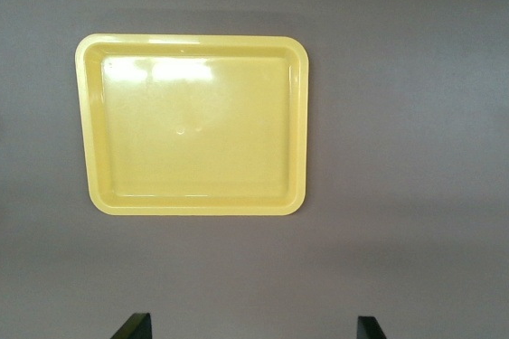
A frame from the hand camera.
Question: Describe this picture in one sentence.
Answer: An empty yellow rectangular tray with rounded corners sits on a plain grey surface, with two dark gripper tips showing at the bottom edge.

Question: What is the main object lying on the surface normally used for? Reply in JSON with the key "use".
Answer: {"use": "holding or carrying items"}

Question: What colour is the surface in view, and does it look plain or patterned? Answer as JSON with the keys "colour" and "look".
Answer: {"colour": "grey", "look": "plain"}

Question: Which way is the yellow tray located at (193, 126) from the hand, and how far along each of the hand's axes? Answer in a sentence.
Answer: Shift 123 mm left, 122 mm up and 403 mm forward.

